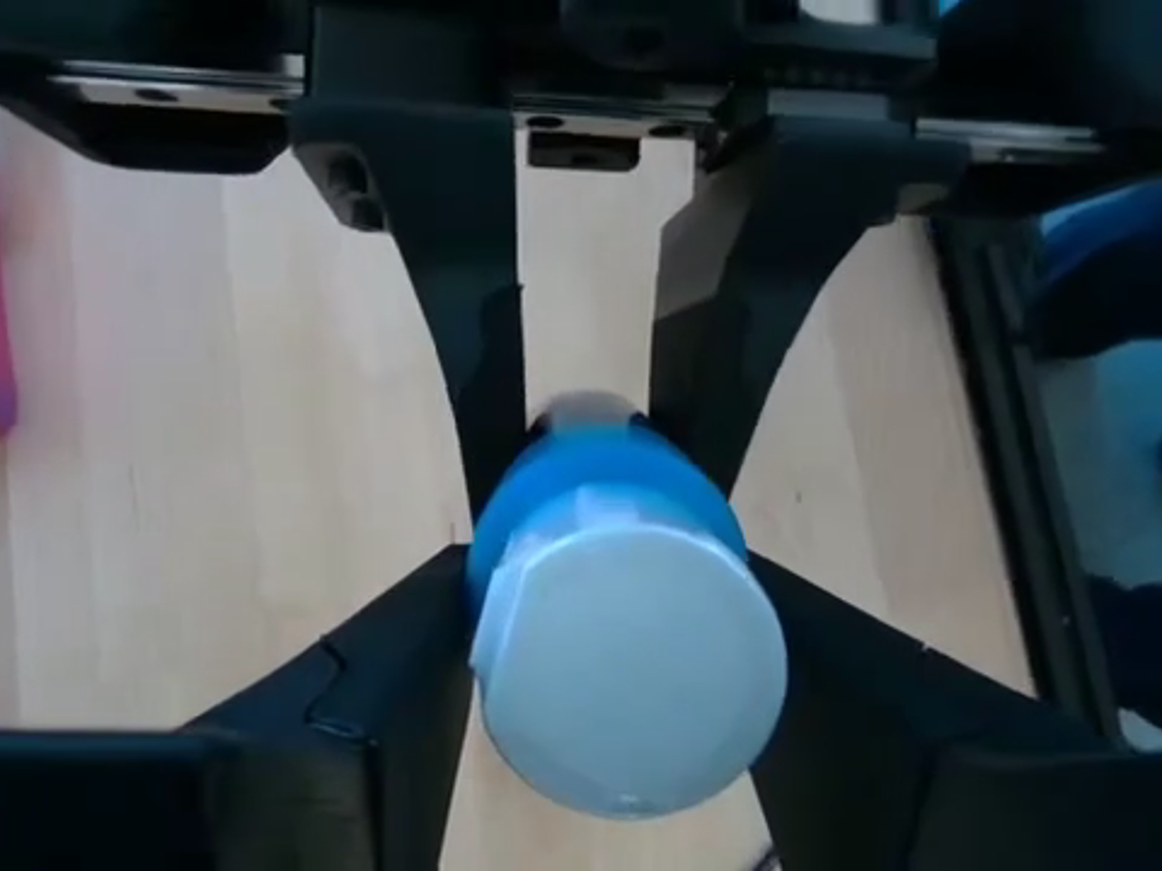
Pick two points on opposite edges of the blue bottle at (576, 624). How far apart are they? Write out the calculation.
Real span ~ 2.6 cm
Endpoints: (473, 668), (745, 554)
Span in the image = sqrt((745 - 473)**2 + (668 - 554)**2) = 295 px
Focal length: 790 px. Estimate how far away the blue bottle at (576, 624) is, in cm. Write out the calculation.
Depth = focal length * real span / span in the image = 790 * 2.6 / 295 = 7.0 cm
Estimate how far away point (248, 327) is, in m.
0.400
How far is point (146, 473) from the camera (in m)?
0.400
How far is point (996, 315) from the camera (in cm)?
33.3
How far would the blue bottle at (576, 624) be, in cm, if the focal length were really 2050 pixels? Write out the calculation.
Depth = focal length * real span / span in the image = 2050 * 2.6 / 295 = 18.1 cm
